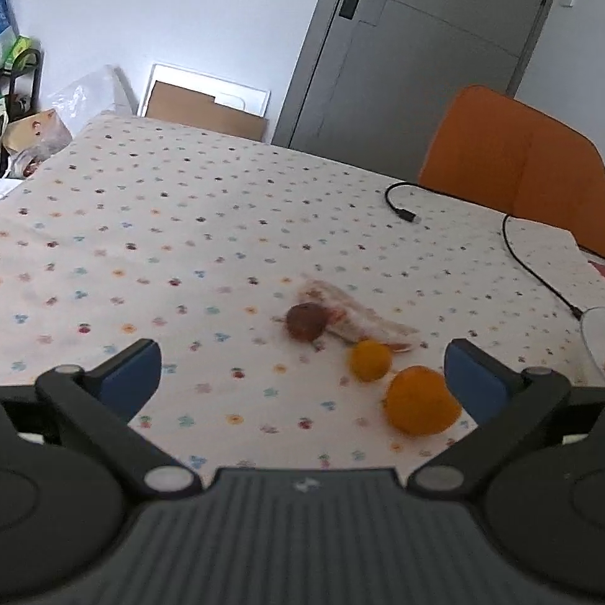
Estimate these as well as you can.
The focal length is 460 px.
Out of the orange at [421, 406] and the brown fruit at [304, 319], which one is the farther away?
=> The brown fruit.
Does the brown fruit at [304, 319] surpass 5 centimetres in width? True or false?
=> False.
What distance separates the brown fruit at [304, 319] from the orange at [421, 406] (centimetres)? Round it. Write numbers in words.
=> Nine centimetres.
